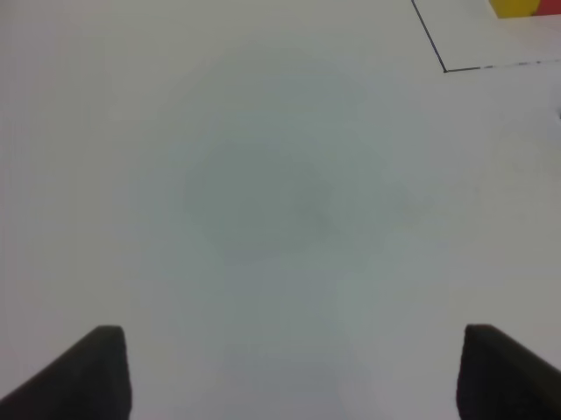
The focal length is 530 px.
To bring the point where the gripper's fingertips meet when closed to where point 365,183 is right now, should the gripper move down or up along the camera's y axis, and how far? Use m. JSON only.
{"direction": "up", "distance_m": 0.055}

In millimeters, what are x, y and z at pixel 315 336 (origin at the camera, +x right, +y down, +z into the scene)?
(20, 83, 358)

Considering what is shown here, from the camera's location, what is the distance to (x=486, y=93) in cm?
50.4

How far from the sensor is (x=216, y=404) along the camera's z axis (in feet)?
1.084

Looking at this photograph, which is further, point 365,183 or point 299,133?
point 299,133

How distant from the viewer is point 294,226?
414 millimetres

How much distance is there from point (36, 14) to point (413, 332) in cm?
52.0

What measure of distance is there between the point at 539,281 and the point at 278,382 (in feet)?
0.656

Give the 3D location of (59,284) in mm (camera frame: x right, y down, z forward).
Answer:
(-161, 51, 382)

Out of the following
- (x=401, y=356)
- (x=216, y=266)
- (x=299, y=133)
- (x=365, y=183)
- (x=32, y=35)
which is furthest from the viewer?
(x=32, y=35)

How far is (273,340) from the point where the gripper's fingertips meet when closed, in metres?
0.239

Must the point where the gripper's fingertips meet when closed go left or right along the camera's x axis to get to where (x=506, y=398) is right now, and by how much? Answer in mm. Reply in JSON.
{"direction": "right", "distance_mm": 39}

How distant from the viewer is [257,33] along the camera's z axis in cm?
56.4

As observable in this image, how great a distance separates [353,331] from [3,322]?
23.7cm

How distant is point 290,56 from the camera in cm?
54.1

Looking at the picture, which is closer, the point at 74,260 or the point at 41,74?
the point at 74,260

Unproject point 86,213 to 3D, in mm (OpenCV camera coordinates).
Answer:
(-157, 0, 423)

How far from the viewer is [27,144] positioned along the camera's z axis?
46.8 centimetres

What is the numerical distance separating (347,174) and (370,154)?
0.102 ft

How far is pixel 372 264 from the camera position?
39.3cm

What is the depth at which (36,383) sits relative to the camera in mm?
92

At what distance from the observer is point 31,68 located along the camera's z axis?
0.531 meters

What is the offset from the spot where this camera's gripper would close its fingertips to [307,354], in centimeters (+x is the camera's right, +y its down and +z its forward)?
(1.1, 6.3, 22.6)

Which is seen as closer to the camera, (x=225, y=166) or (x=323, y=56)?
(x=225, y=166)

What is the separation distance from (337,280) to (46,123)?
0.301 metres

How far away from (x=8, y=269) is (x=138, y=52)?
26.2cm

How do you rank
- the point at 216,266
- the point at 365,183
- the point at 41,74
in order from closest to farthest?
1. the point at 216,266
2. the point at 365,183
3. the point at 41,74
